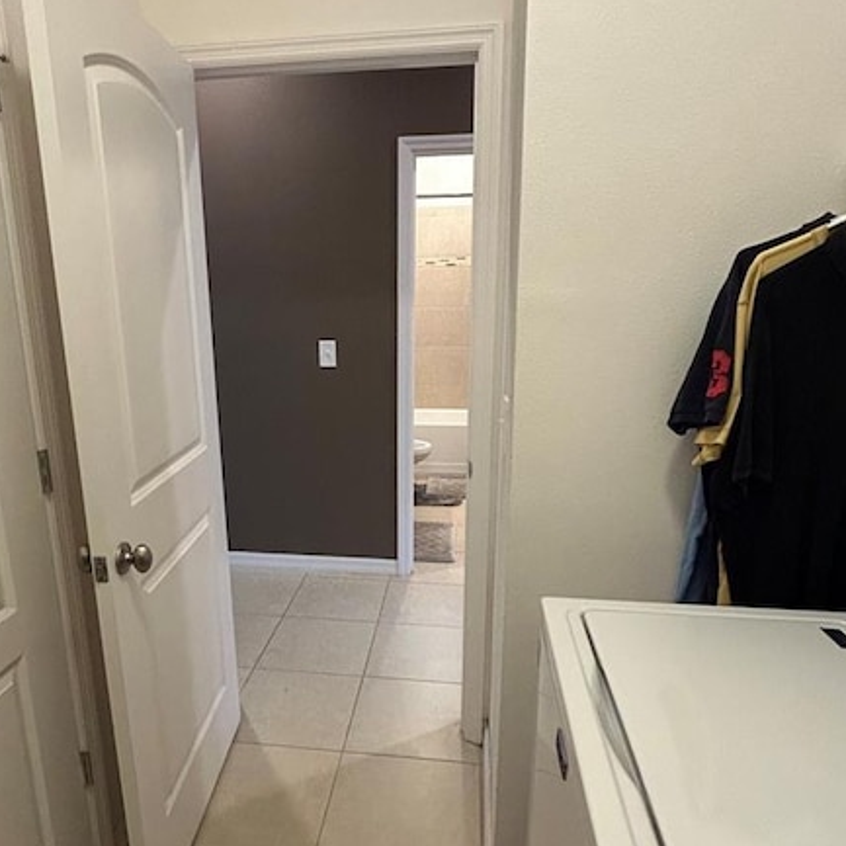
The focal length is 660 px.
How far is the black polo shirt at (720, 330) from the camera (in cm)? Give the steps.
Edge pixels: (803, 225), (687, 436)
Real span ~ 38.3 cm
Apparent span = sqrt((803 - 687)**2 + (436 - 225)**2) = 241 px
Depth = focal length * real span / apparent span = 660 * 38.3 / 241 = 104.9 cm
